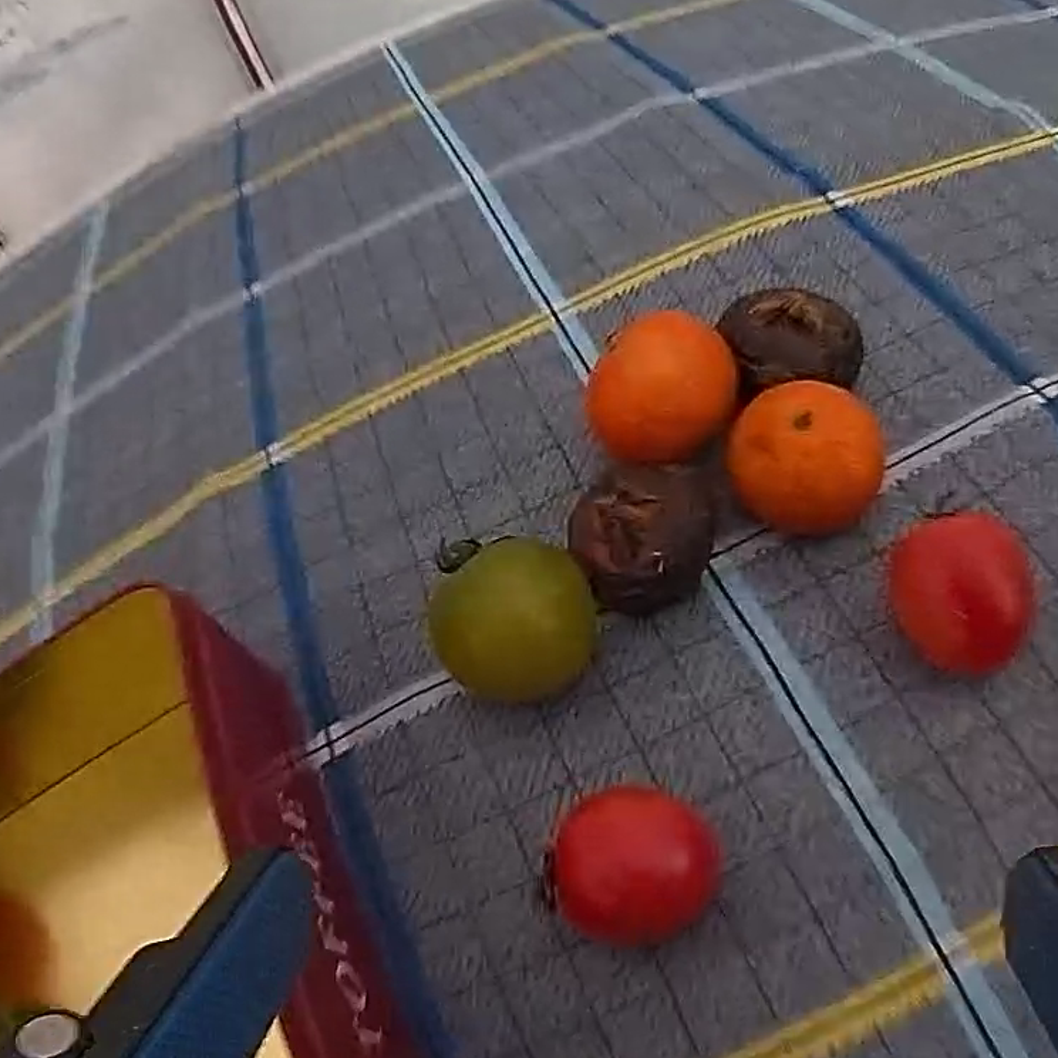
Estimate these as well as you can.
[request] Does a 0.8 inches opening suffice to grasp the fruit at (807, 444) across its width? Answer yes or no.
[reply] no
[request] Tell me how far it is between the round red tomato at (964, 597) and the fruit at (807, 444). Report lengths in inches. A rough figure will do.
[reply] 2 inches
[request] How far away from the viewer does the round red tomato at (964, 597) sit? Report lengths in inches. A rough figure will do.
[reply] 7 inches
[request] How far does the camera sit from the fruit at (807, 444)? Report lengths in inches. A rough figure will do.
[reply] 7 inches
